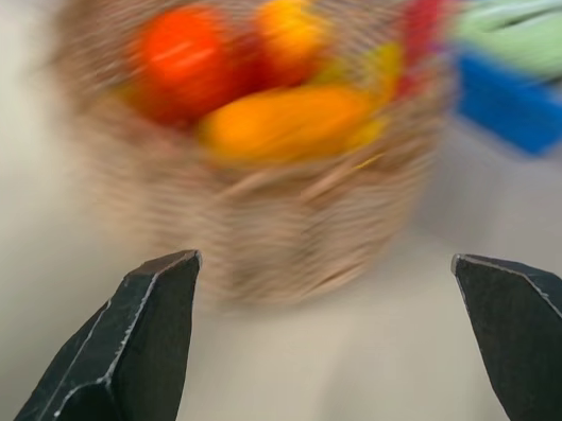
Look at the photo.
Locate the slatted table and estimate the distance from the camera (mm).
Not in frame.
How far does the camera sit from the spot at (125,341)?
About 62mm.
How much distance separates the camera from the wicker basket at (249,230)?
About 168mm.
What is the true 3D distance from the spot at (516,285) to the spot at (327,410)?
About 140mm.
